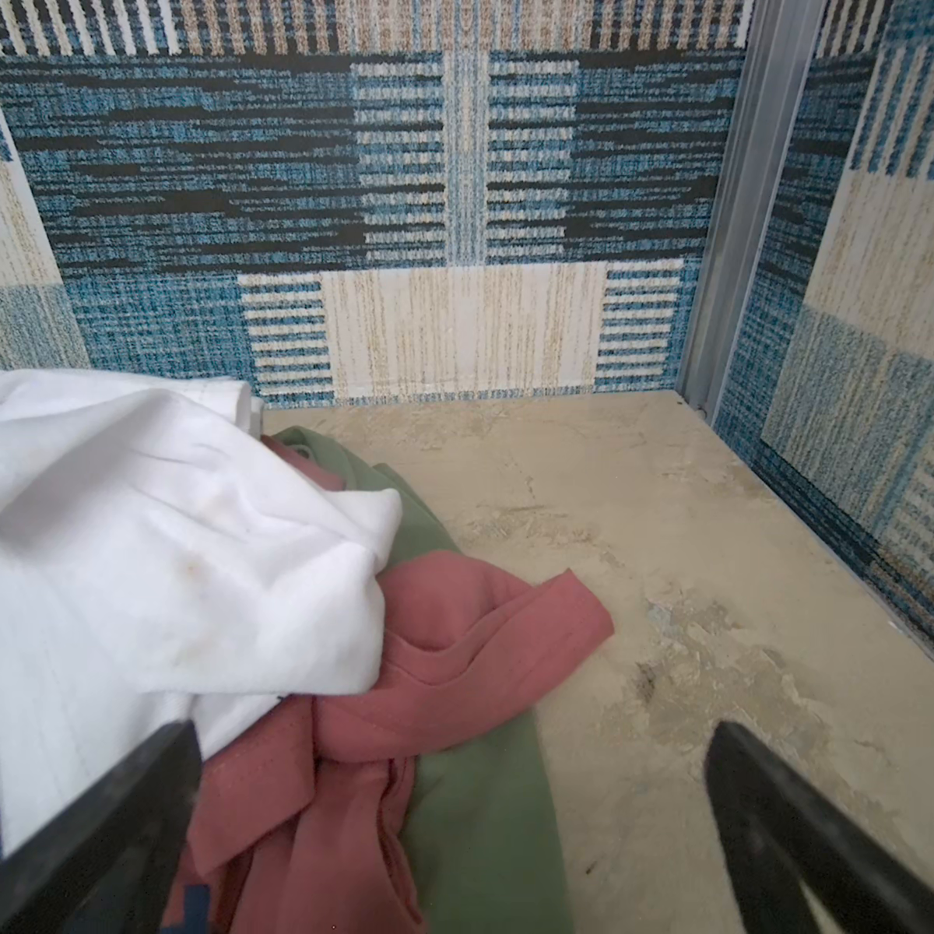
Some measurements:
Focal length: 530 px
<question>In image coordinates, must the white garment located at [157, 581] move up or down to reach the cloth located at [292, 861]?</question>
<answer>down</answer>
<question>On which side of the white garment located at [157, 581] do the gripper's jaws appear in the photo, left or right?</question>
<answer>right</answer>
<question>Which lateral direction should the end effector move to line up with the cloth located at [292, 861]?</question>
<answer>left</answer>
